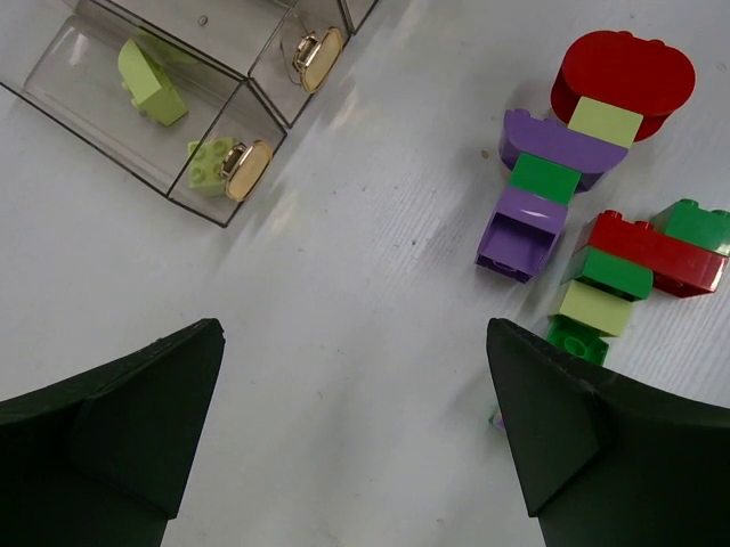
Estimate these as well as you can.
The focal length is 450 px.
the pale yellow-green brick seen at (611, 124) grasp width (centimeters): 1.8
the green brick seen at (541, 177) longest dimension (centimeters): 3.1
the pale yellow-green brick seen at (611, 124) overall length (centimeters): 3.2
